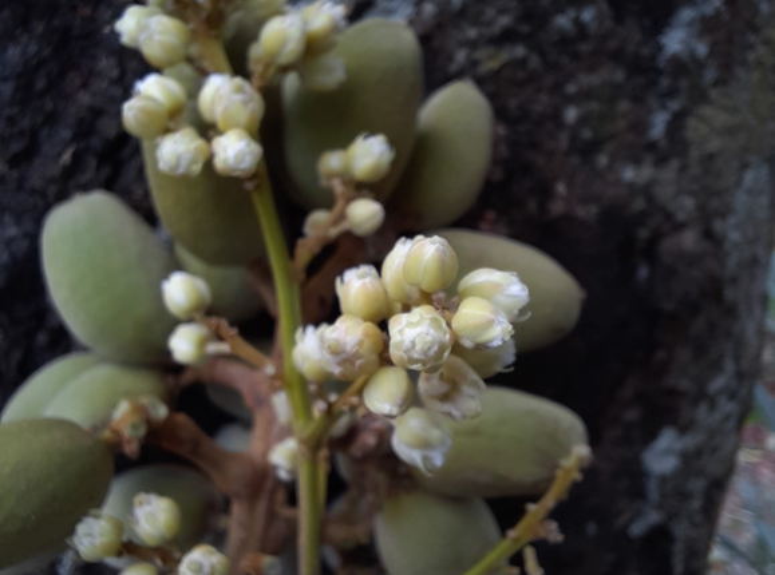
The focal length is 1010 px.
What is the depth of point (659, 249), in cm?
18.9
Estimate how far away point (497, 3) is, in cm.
17.7
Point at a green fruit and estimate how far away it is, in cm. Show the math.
Pixel: (356, 106)
Endpoints: (295, 198), (410, 30)
Size in pixels = √((410 − 295)² + (198 − 30)²) = 204 px
Real size ≈ 2.9 cm
Distance from the camera = focal length × real size / size in pixels = 1010 × 2.9 / 204 = 14.4 cm
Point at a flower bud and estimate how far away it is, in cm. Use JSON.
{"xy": [497, 290], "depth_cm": 10.6}
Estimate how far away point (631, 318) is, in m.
0.19
